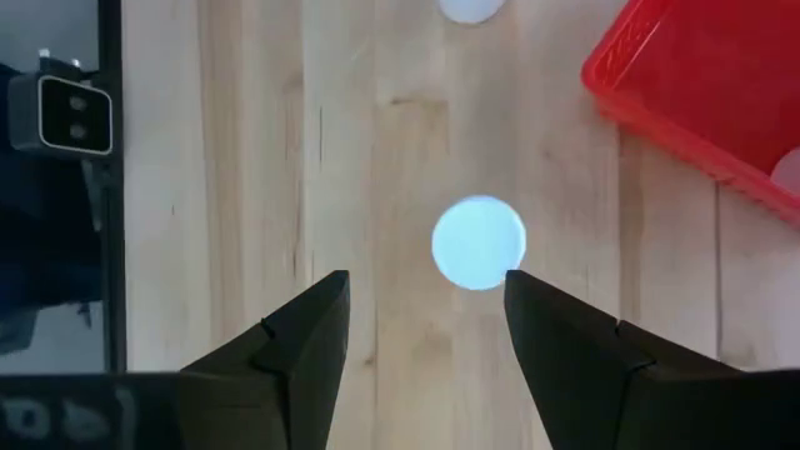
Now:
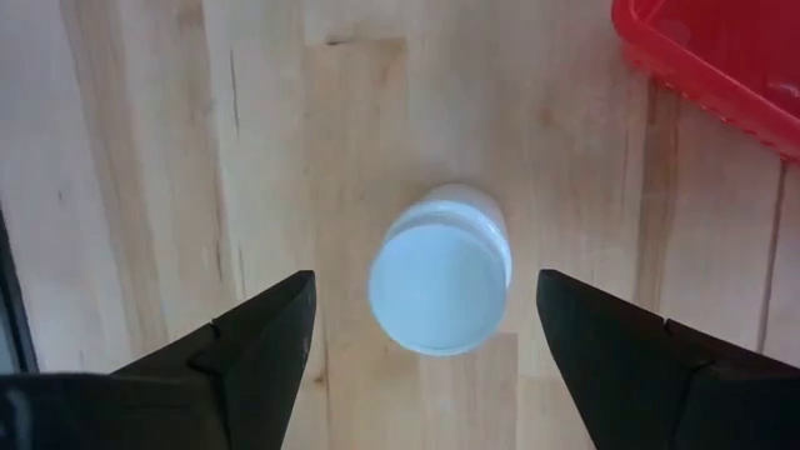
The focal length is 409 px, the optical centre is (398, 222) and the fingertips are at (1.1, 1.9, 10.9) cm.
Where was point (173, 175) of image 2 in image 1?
[266, 196]
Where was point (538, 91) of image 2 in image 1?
[540, 135]
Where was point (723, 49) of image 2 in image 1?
[667, 104]
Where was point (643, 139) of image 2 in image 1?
[617, 168]
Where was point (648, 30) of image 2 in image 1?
[611, 92]
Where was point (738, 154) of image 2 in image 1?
[684, 178]
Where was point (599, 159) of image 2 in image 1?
[587, 183]
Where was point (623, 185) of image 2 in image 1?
[604, 202]
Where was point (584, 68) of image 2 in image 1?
[572, 119]
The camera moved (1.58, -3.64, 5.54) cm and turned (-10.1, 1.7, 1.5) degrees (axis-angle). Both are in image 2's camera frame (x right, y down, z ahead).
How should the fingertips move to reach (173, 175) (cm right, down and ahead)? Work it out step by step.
In image 1: (266, 196)
Lens distortion: small
Without the rotation = (266, 196) rotated by (10.1, -1.7, -1.5) degrees = (247, 125)
Parallax in x = 247 - 173 = 74 px
Pixels from centre = 247 - 398 = -151 px
Depth = (focal length * move right - pixels from centre * move ahead) / parallax = (409 * 1.58 - (-151) * 5.54) / 74 = (646.22 - (-836.54)) / 74 = 1482.76 / 74 = 20.0 cm
Right of the camera = (x - centre x) * depth / focal length = (173 - 398) * 20.0 / 409 = -11.0 cm
Down from the camera = (y - centre y) * depth / focal length = (175 - 222) * 20.0 / 409 = -2.3 cm
Offset = (right, down, depth) - fingertips = (-11.0, -2.3, 20.0) - (1.1, 1.9, 10.9) = (-12.1, -4.2, 9.1) cm
Between the fingers? no
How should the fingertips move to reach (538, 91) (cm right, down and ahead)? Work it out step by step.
In image 1: (540, 135)
Lens distortion: small
Without the rotation = (540, 135) rotated by (10.1, -1.7, -1.5) degrees = (531, 53)
Parallax in y = 53 - 91 = -38 px
Pixels from centre = 53 - 222 = -169 px
Depth = (focal length * move down - pixels from centre * move ahead) / parallax = (409 * (-3.64) - (-169) * 5.54) / (-38) = (-1488.76 - (-936.26)) / (-38) = -552.5 / (-38) = 14.5 cm
Right of the camera = (x - centre x) * depth / focal length = (538 - 398) * 14.5 / 409 = 5.0 cm
Down from the camera = (y - centre y) * depth / focal length = (91 - 222) * 14.5 / 409 = -4.6 cm
Offset = (right, down, depth) - fingertips = (5.0, -4.6, 14.5) - (1.1, 1.9, 10.9) = (3.9, -6.5, 3.6) cm
Between the fingers? no
